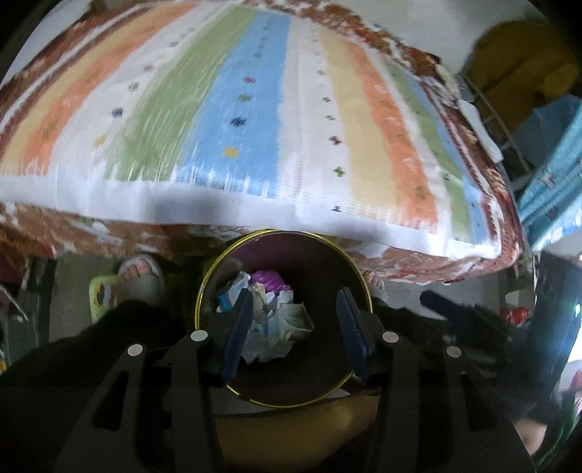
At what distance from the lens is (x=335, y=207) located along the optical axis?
0.29 m

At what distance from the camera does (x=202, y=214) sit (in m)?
0.24

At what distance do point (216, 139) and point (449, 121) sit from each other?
36.70 inches

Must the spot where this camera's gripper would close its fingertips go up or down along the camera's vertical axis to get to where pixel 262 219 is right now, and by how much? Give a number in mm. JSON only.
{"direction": "up", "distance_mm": 61}

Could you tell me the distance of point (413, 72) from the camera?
73.3 centimetres

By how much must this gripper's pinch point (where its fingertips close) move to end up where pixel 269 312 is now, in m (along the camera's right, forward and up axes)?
(-0.047, 0.281, -0.102)

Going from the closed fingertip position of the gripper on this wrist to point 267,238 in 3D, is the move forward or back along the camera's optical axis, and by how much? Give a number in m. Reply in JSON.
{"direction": "forward", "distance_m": 0.165}

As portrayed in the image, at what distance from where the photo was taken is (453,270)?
51.8cm

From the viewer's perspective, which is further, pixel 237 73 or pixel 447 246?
pixel 447 246

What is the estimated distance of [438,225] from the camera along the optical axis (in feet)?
1.22

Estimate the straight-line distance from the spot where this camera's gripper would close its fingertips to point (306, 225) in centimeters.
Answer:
16.9

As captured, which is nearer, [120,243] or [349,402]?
[349,402]

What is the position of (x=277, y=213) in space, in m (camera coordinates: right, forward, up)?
(-0.020, 0.268, 0.033)

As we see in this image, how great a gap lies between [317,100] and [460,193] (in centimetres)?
41.8

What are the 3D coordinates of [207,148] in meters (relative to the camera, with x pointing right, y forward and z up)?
(-0.103, 0.234, 0.109)

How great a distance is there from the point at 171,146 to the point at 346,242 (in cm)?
27.7

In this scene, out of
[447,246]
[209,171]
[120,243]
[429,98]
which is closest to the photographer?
[209,171]

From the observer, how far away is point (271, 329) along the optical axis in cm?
41.2

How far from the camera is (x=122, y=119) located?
20.3 centimetres

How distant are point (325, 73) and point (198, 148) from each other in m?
0.36

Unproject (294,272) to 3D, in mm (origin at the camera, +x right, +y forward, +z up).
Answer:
(0, 452, -64)

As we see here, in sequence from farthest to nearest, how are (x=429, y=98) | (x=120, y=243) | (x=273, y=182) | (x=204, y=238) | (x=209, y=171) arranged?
(x=429, y=98) > (x=120, y=243) > (x=204, y=238) > (x=273, y=182) > (x=209, y=171)

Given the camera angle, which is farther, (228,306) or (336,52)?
(336,52)

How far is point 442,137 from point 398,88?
0.705 ft

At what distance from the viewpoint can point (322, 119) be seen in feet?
1.06

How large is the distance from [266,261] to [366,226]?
202mm

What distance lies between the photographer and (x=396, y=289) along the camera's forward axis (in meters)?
0.97
